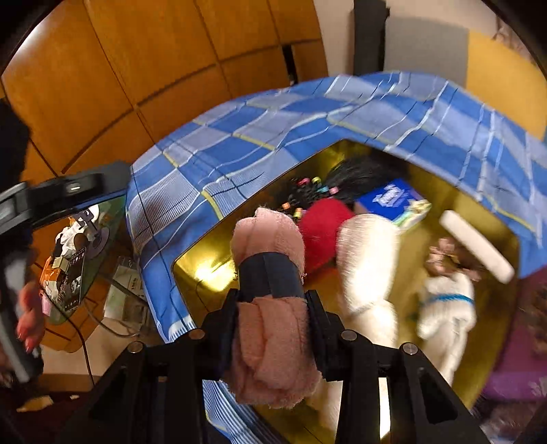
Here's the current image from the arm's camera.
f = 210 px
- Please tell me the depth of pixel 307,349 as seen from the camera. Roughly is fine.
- Roughly 3 inches from the viewpoint.
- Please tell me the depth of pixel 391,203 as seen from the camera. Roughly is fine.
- Roughly 7 inches from the viewpoint.
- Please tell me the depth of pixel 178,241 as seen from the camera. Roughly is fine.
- Roughly 11 inches from the viewpoint.
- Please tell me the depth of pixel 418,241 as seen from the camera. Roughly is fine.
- Roughly 8 inches from the viewpoint.
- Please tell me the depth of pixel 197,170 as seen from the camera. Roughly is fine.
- Roughly 15 inches from the viewpoint.
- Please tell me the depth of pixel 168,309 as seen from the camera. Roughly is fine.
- Roughly 9 inches from the viewpoint.
